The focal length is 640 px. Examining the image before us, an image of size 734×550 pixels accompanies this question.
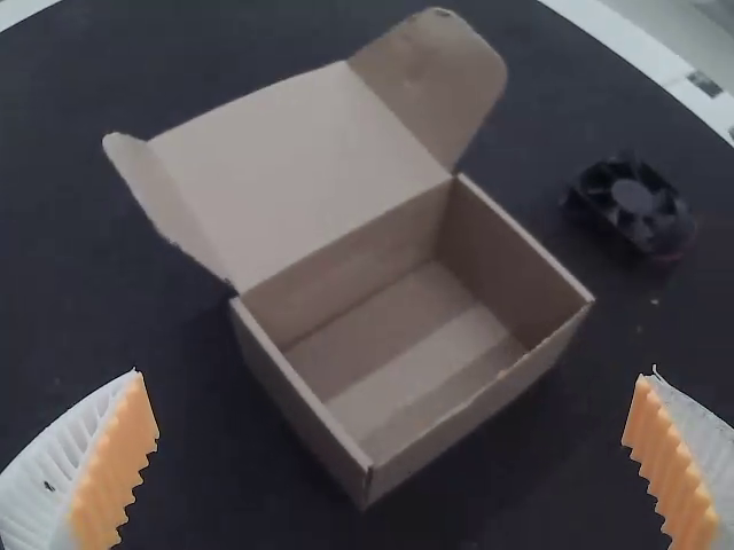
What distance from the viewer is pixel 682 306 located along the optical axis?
0.48 metres

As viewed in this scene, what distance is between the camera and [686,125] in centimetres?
63.5

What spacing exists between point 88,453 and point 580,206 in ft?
1.58

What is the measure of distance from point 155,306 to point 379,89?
8.96 inches

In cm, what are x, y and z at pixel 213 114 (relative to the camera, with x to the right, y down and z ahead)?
(-12.3, -11.7, 39.8)

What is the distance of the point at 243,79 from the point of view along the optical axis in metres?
0.60

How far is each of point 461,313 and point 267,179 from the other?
0.564 feet

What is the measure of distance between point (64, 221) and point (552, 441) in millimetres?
433

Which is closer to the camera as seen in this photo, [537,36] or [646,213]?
[646,213]

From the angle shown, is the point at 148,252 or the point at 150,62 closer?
the point at 148,252

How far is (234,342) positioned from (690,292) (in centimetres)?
37.5

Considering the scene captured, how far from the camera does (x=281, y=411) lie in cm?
40.3

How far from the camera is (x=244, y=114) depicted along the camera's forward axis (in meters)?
0.40

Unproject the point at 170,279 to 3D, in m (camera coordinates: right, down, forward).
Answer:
(-0.171, -0.006, 0.456)

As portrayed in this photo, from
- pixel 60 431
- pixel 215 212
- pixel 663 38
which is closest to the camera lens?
pixel 60 431

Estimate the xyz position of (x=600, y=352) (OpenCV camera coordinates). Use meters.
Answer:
(0.154, 0.049, 0.452)

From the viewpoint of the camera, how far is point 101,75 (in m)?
0.60

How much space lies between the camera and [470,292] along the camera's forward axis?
1.549ft

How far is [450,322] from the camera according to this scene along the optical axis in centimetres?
45.6

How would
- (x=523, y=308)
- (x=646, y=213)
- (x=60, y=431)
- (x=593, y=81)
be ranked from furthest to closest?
(x=593, y=81) > (x=646, y=213) > (x=523, y=308) > (x=60, y=431)

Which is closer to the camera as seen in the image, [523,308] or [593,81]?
[523,308]

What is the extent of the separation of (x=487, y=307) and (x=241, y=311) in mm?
195

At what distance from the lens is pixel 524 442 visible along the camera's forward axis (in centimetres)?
40.6
